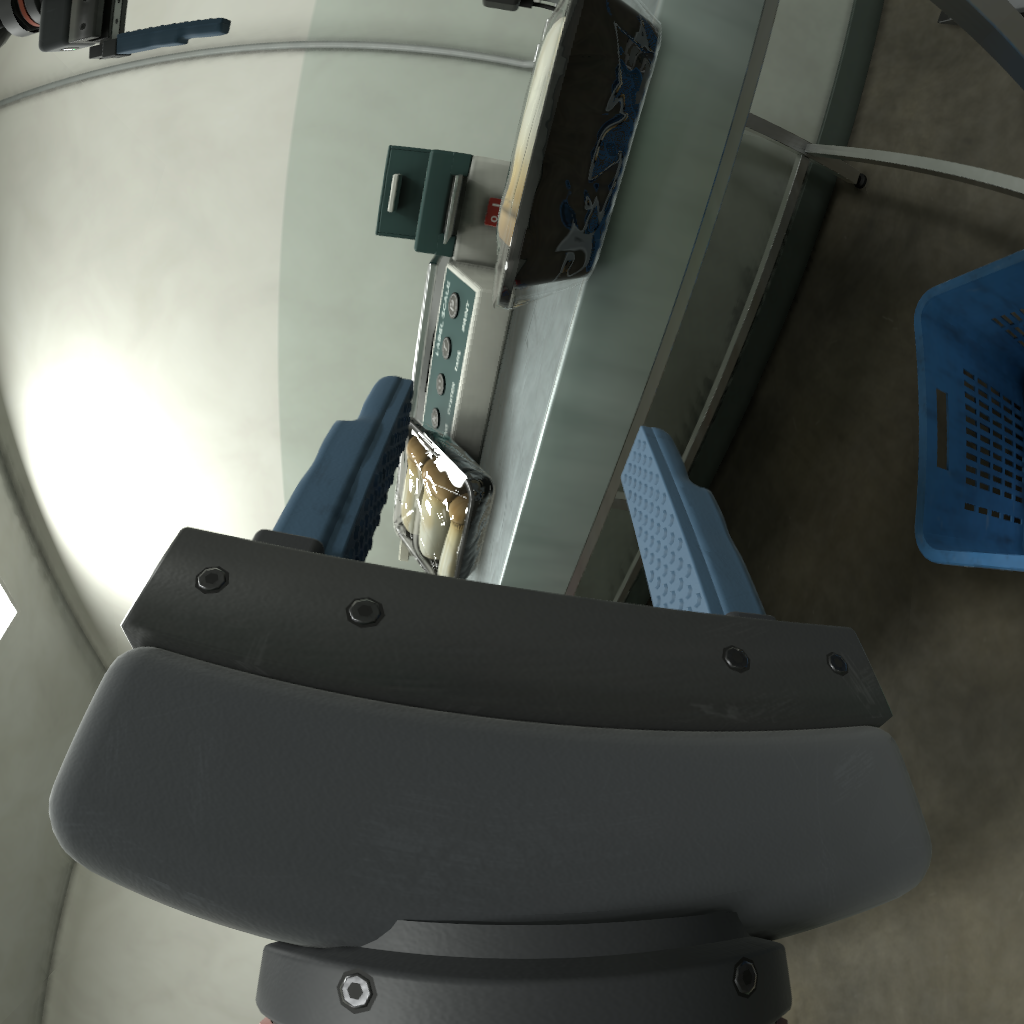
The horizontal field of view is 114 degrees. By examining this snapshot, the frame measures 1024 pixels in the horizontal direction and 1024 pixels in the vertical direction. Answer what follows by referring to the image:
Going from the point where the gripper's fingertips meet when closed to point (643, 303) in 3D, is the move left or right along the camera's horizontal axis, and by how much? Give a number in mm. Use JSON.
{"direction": "right", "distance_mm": 53}

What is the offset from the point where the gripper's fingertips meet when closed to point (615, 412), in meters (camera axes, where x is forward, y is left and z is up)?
(0.087, -0.046, 0.023)

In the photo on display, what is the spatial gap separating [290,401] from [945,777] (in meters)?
1.747

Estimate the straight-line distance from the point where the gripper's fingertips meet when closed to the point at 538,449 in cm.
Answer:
10.0

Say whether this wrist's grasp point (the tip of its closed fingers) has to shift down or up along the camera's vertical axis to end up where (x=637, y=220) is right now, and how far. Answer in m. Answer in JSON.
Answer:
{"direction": "up", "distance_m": 0.094}

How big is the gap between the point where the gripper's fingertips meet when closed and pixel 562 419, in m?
0.093

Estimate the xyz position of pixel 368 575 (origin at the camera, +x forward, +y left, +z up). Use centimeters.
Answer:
(6.4, 1.9, -0.8)

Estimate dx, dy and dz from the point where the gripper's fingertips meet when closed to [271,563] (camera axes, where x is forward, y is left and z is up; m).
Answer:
(-0.089, 0.035, -0.031)

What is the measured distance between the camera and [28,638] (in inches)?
62.87

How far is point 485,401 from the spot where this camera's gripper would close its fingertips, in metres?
0.293

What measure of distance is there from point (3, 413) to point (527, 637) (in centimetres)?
233.8

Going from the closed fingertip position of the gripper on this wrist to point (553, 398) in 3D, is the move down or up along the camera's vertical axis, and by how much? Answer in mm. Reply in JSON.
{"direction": "up", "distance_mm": 28}

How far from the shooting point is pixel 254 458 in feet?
4.818

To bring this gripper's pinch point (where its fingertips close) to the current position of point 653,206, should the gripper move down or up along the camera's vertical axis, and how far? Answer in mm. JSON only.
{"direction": "up", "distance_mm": 99}

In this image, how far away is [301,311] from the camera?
3.915 feet

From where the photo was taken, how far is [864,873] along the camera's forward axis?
4.0cm

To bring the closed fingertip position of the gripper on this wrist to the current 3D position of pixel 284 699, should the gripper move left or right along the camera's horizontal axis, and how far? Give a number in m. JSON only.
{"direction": "left", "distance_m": 0.027}

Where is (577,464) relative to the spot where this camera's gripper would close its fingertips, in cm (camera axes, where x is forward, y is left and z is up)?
(10.5, -3.0, -0.1)

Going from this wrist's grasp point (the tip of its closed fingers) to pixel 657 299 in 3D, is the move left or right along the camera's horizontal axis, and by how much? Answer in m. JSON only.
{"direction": "right", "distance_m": 0.060}

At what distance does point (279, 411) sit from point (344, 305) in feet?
1.271
